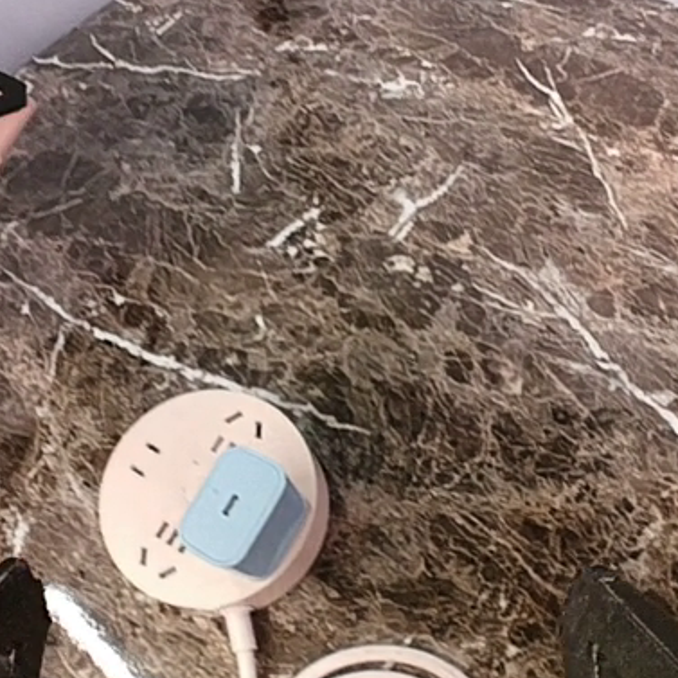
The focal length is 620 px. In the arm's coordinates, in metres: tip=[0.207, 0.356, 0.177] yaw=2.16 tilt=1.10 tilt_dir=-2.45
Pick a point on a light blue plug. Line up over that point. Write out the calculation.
Light blue plug: pixel (241, 524)
Spot straight below the gripper: (385, 654)
Offset right in the image: about -0.042 m
Offset up in the image: about 0.042 m
Image right, in the arm's axes = (cos(yaw), sin(yaw)) = (cos(2.16), sin(2.16)) = (-0.556, 0.831)
Image up, in the arm's axes = (-sin(yaw), cos(yaw)) = (-0.831, -0.556)
Move = offset right * image right + offset up * image up = -0.042 * (-0.556, 0.831) + 0.042 * (-0.831, -0.556) = (-0.012, -0.058) m
Target = tip + move = (0.207, 0.356) + (-0.012, -0.058) = (0.195, 0.298) m
Distance to move = sqrt((-0.012)^2 + (-0.058)^2) = 0.059 m
Lined up before moving (within 0.02 m)? 0.059 >= 0.02, so no
